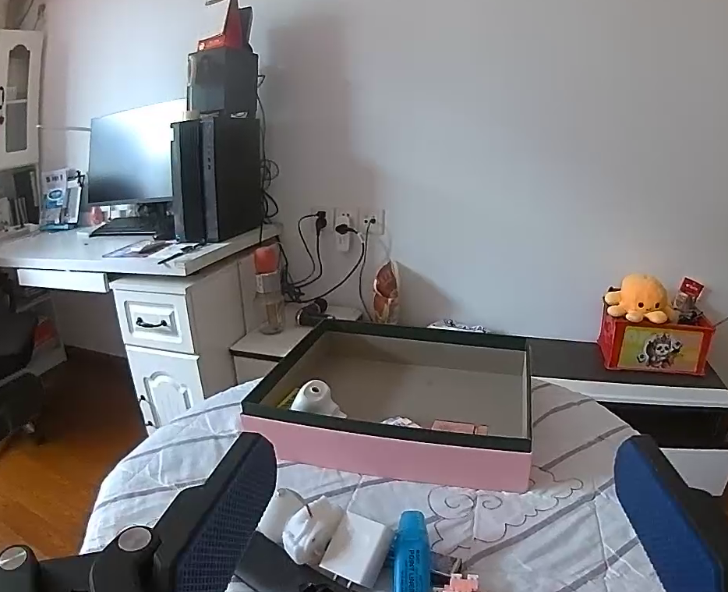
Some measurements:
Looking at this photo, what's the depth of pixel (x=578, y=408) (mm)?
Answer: 509 millimeters
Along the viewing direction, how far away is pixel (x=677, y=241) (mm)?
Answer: 1246 millimeters
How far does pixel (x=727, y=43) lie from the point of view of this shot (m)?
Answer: 1.018 meters
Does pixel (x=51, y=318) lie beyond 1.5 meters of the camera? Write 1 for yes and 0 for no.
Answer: 1
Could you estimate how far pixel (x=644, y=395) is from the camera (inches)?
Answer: 42.7 inches
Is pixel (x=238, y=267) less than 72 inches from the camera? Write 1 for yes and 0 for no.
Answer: 1
